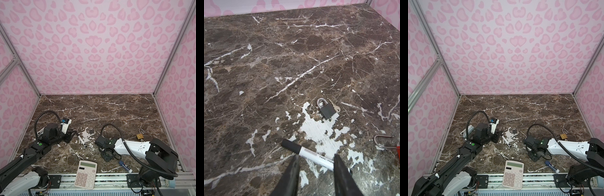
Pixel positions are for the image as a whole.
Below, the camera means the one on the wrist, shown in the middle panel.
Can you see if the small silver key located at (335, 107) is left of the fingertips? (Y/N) N.
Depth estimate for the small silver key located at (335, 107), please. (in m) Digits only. 0.279
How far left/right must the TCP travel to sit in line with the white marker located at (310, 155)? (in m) 0.007 to the left
